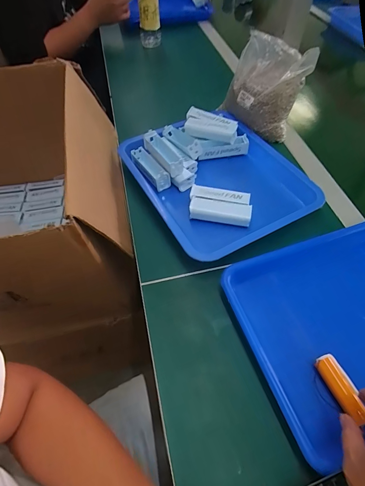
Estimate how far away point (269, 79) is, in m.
0.54
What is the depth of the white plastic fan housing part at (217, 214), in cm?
48.6
